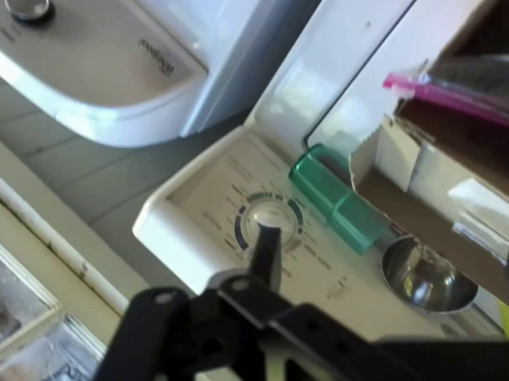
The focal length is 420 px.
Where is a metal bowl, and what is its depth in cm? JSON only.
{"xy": [426, 281], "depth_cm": 54.2}
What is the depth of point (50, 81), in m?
0.530
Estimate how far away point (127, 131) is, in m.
0.596
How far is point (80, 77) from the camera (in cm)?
54.3
